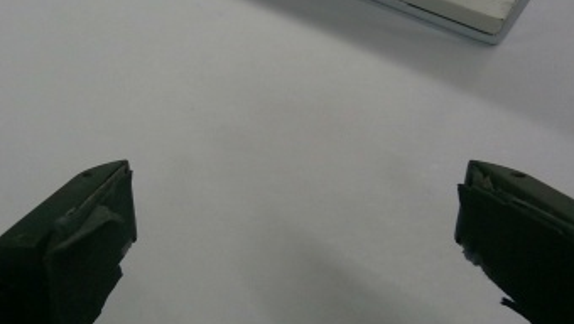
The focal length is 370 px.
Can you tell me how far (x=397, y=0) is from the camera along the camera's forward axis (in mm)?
218

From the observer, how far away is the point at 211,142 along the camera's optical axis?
0.547 feet

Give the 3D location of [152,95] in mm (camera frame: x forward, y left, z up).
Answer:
(180, 68, 34)

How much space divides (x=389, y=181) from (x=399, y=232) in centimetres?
2.3

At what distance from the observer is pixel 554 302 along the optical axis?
0.071 m

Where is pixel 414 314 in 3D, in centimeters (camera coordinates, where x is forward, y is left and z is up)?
(13.1, -4.4, -5.3)

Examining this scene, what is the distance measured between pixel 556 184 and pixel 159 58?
19.7 centimetres

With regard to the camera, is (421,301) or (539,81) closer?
(421,301)

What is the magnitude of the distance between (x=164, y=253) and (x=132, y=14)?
15.3cm

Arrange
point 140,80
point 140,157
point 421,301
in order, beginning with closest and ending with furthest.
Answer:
point 421,301, point 140,157, point 140,80

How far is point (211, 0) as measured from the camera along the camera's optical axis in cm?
22.3

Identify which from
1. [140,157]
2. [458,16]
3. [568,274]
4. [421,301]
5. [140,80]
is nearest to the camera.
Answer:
[568,274]

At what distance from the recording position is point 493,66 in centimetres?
20.0

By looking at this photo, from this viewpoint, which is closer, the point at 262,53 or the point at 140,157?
the point at 140,157

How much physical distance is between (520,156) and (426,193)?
0.164 feet

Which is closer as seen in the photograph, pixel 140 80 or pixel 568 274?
pixel 568 274

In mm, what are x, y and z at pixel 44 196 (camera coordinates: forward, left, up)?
(149, 103, -15)

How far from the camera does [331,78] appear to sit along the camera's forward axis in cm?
19.1

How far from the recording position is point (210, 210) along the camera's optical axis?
0.149 m

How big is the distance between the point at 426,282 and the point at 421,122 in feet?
0.248

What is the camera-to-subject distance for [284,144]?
16.8 cm

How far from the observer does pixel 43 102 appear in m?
0.175

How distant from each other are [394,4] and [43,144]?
8.06 inches
